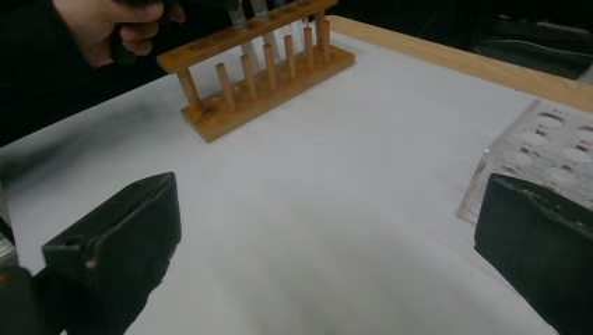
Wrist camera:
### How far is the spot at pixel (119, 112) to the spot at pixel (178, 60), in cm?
around 16.2 cm

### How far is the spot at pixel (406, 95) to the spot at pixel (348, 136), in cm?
around 10.3 cm

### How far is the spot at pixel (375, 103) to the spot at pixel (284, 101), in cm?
around 11.2 cm

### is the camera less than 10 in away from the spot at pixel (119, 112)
no

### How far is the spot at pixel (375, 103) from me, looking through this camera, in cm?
around 36.5 cm

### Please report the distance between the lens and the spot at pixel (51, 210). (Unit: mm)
around 298 mm

